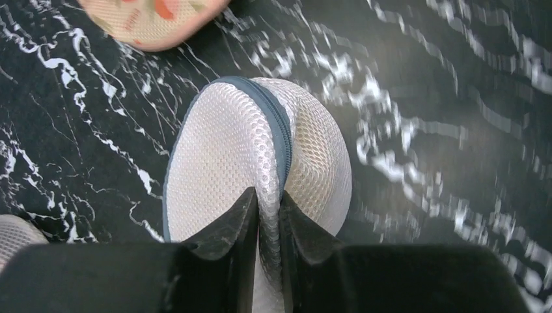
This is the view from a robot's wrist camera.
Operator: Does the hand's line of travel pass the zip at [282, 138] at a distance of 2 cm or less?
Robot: No.
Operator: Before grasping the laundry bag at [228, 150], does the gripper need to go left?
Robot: Yes.
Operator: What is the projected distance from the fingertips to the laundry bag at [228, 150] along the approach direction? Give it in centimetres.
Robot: 2.9 cm.
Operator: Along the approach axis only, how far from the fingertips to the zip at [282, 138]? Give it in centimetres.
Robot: 0.9 cm.
